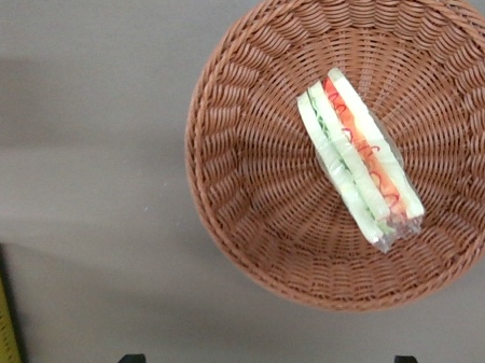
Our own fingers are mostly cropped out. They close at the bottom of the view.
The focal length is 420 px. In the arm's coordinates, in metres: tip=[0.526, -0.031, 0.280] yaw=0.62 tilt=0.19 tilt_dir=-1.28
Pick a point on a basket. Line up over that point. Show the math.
Basket: at (232, 223)
Spot straight below the gripper: (306, 191)
Offset right in the picture: about -0.070 m
Offset up in the picture: about -0.025 m
Picture right, in the arm's axes = (cos(yaw), sin(yaw)) = (cos(0.62), sin(0.62)) = (0.814, 0.581)
Picture up, in the arm's axes = (-sin(yaw), cos(yaw)) = (-0.581, 0.814)
Move = offset right * picture right + offset up * picture up = -0.070 * (0.814, 0.581) + (-0.025) * (-0.581, 0.814) = (-0.042, -0.061) m
Goal = tip + move = (0.526, -0.031) + (-0.042, -0.061) = (0.484, -0.092) m
Distance to move = sqrt((-0.042)^2 + (-0.061)^2) = 0.074 m
Lined up before moving (within 0.02 m)? 0.074 >= 0.02, so no
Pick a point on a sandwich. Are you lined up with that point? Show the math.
Sandwich: at (358, 157)
Spot straight below the gripper: (306, 191)
Offset right in the picture: about 0.044 m
Offset up in the picture: about 0.047 m
Picture right, in the arm's axes = (cos(yaw), sin(yaw)) = (cos(0.62), sin(0.62)) = (0.814, 0.581)
Picture up, in the arm's axes = (-sin(yaw), cos(yaw)) = (-0.581, 0.814)
Move = offset right * picture right + offset up * picture up = 0.044 * (0.814, 0.581) + 0.047 * (-0.581, 0.814) = (0.009, 0.064) m
Goal = tip + move = (0.526, -0.031) + (0.009, 0.064) = (0.535, 0.033) m
Distance to move = sqrt(0.009^2 + 0.064^2) = 0.065 m
Lined up (within 0.02 m)? 0.065 >= 0.02, so no
